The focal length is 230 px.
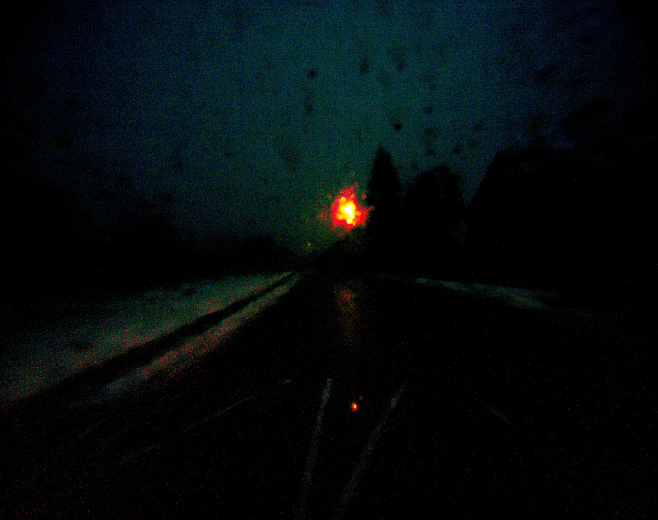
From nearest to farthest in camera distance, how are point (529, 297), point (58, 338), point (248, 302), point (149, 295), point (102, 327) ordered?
point (58, 338), point (102, 327), point (529, 297), point (248, 302), point (149, 295)

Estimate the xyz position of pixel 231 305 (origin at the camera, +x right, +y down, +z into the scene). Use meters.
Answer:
(-3.65, 1.57, 8.50)

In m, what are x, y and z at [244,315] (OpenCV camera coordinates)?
(-2.51, 1.55, 6.76)

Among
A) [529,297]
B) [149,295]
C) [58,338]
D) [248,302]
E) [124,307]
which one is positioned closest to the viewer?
[58,338]

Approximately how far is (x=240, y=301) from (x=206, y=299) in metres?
2.53

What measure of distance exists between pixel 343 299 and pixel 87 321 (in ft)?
33.1

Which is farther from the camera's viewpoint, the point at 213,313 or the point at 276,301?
the point at 276,301

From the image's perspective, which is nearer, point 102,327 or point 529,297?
point 102,327

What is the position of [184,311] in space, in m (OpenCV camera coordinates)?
(-4.68, 1.56, 7.39)

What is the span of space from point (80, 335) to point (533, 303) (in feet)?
40.3

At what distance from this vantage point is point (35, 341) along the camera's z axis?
241 inches

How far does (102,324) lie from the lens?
740 centimetres

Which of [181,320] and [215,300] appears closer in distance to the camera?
[181,320]

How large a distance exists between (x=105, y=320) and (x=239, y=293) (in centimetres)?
491

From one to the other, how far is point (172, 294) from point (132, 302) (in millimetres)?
2949

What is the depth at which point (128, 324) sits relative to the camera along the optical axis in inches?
252

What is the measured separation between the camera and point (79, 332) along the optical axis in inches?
262

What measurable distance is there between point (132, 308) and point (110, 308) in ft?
10.5

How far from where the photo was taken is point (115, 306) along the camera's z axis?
45.2 ft

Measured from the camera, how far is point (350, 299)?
9862 mm

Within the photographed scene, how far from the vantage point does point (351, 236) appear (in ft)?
172

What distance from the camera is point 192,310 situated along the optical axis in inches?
292

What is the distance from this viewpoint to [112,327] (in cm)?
628
